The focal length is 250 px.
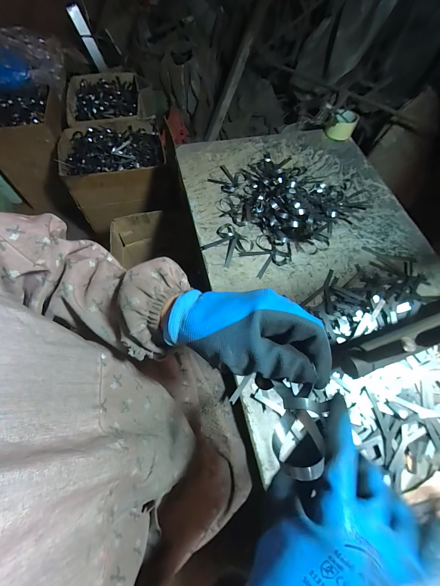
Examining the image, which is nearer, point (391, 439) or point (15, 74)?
point (391, 439)

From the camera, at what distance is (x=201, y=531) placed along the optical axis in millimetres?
351

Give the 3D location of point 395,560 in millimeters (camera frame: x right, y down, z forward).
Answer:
(112, 171, 158)

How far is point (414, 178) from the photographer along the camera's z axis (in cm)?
122.0

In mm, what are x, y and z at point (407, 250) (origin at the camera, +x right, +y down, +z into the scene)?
(448, -101, 588)

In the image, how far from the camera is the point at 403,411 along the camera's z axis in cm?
40.0

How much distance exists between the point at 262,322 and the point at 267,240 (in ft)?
1.362

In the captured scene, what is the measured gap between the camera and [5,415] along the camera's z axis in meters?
0.165

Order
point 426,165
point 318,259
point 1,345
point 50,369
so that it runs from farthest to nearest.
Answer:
point 426,165 > point 318,259 > point 50,369 > point 1,345

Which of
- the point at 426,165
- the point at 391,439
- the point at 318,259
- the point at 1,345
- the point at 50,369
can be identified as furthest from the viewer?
the point at 426,165

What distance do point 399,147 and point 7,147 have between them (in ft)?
5.991

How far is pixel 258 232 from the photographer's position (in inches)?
22.76

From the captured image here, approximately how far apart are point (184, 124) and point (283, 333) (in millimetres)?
1712

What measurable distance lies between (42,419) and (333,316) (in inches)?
18.37

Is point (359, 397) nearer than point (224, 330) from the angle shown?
No

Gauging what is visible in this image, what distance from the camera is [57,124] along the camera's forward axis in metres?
1.108

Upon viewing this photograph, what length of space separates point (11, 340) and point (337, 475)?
0.828 feet

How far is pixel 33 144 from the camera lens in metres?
1.045

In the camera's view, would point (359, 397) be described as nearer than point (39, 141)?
Yes

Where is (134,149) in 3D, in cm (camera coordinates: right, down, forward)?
(-32.6, -54.5, 93.7)

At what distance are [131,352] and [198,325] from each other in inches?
3.13

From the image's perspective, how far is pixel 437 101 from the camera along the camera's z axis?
3.697ft

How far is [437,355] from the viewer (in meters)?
0.423
